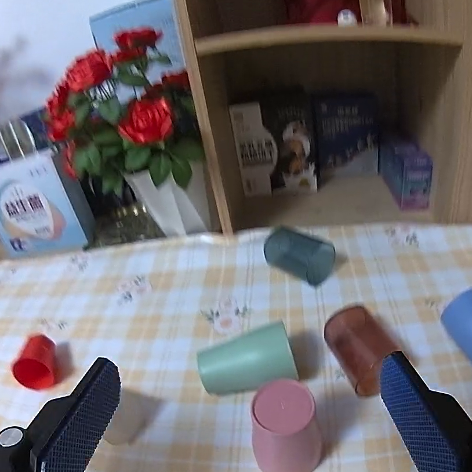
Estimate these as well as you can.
Scanning the photo from right to left, which object comes up first: the pink cup seen at (286, 430) or the brown translucent cup seen at (360, 344)? Answer: the brown translucent cup
Raising the minimum range of a depth filter until one of the pink cup seen at (286, 430) or the mint green cup seen at (240, 365) is dropped, which goes first? Answer: the pink cup
If you crop this photo from the bottom edge upward, is the teal cup seen at (308, 257) the last of the two to be cut away, compared with the mint green cup seen at (240, 365)? Answer: yes
From the camera's viewpoint, on which side of the mint green cup seen at (240, 365) is the white cup seen at (128, 420) not located: left or right? Answer: right
Would turning the camera right reduce the error in centring the white cup seen at (128, 420)? Answer: no
Someone sees this photo reflected in a mirror. Which half, right or left, should they look at to find the teal cup seen at (308, 257)? Answer: left
